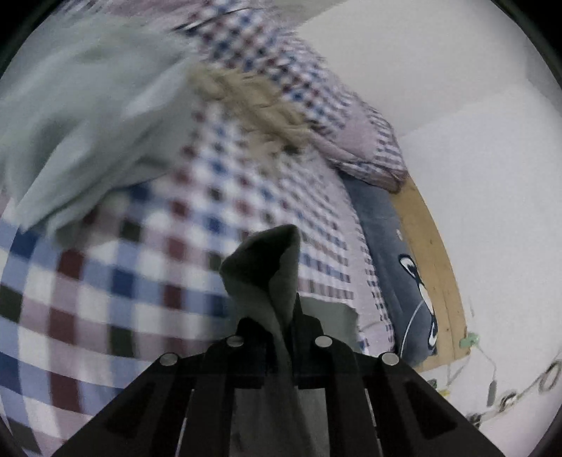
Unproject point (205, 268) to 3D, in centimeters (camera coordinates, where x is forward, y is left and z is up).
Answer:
(20.1, 7.1, -2.5)

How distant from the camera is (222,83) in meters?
0.330

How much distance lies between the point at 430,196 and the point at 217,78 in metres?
1.261

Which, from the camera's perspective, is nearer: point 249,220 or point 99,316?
point 99,316

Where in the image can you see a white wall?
[456, 88]

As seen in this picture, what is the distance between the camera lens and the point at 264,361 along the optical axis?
0.070 metres

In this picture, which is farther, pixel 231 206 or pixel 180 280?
pixel 231 206

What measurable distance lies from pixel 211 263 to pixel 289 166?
0.311 metres

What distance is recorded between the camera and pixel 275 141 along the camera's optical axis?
17.13 inches

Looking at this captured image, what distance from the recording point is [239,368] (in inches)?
2.56

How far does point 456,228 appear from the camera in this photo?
35.53 inches

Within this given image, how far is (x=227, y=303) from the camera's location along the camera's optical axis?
0.203 metres

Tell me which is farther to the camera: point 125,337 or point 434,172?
point 434,172

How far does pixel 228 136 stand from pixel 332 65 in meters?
0.648

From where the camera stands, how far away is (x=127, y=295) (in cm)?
13.3

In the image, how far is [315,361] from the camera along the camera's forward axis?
69 millimetres

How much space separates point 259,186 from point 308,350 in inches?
11.09

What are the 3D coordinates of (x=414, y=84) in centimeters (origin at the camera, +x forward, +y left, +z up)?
(86.7, -85.9, 99.2)
